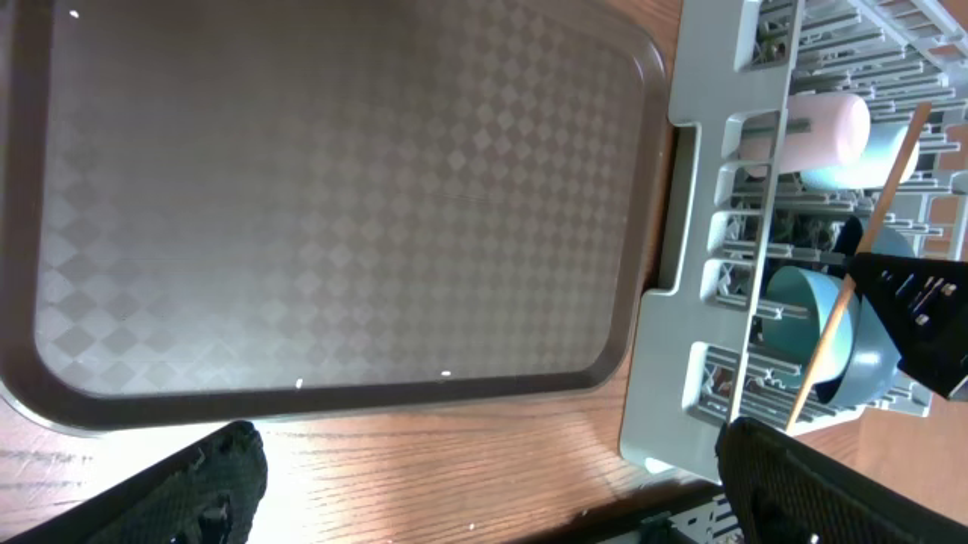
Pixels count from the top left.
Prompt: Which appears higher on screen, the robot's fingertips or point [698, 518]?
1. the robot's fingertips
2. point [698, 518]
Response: 1

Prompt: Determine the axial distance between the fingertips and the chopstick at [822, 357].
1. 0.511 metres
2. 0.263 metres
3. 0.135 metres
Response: 2

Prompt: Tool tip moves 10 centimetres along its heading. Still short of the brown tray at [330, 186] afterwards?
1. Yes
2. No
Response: 1

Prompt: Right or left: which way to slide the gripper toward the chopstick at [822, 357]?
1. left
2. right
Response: 2

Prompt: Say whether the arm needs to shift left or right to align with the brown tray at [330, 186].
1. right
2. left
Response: 2

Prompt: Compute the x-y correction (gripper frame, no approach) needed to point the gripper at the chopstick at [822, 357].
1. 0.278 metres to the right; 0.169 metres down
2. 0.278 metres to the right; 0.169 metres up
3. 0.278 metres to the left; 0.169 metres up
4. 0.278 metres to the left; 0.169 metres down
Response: 1

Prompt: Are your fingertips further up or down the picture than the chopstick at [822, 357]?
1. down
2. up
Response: 1

